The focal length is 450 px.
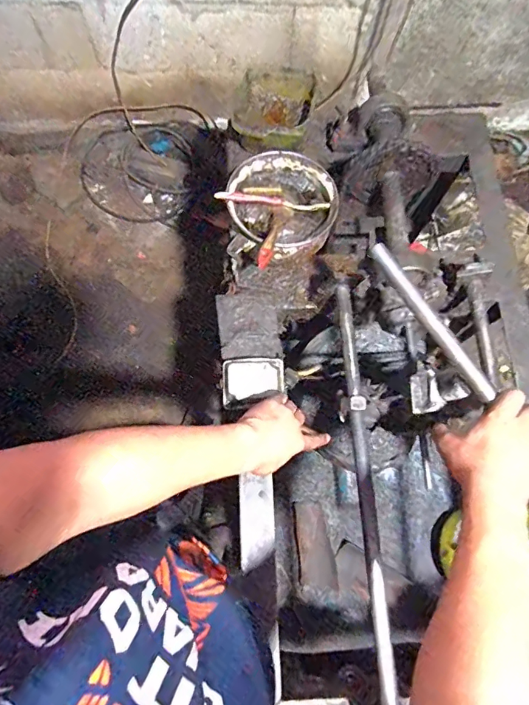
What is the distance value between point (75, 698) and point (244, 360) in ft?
1.501

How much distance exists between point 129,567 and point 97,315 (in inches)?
49.15

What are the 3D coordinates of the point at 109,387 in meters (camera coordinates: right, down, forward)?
(-0.501, 0.113, 1.436)

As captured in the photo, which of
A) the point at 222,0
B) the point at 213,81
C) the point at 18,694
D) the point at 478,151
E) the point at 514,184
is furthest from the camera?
the point at 514,184

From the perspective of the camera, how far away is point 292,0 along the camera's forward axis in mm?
1218

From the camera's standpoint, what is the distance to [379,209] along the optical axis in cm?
74.2

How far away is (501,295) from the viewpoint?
0.752 m

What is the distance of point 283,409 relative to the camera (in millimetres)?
551

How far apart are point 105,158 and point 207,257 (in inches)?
19.69

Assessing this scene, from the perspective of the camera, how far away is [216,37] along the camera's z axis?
1328 millimetres

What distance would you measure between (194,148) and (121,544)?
1444 mm

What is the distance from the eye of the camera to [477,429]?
45.7 cm

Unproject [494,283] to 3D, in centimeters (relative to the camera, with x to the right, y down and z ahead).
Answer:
(38.9, -11.7, 75.4)

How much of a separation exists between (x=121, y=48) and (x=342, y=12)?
65.5cm

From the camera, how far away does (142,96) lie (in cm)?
149.8

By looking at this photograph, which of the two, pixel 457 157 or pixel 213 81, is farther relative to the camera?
pixel 213 81

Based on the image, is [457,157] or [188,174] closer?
[457,157]

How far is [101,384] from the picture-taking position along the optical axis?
56.21 inches

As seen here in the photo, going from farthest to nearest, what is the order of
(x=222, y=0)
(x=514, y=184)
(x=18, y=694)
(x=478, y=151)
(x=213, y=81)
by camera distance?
(x=514, y=184) → (x=213, y=81) → (x=222, y=0) → (x=478, y=151) → (x=18, y=694)

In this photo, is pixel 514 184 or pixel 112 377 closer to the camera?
pixel 112 377

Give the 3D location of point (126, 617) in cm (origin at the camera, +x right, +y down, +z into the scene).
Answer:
(-8.6, 16.6, 27.8)

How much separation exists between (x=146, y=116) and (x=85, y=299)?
2.257 feet

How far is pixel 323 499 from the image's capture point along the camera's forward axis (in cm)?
102.9
